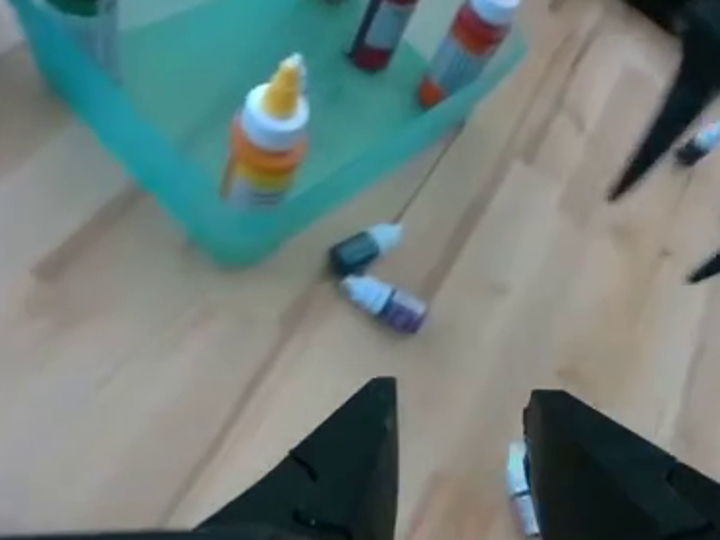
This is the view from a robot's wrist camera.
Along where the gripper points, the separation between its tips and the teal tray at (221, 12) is 13.8in.
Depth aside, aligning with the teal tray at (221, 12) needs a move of 5.4in left and 3.7in up.
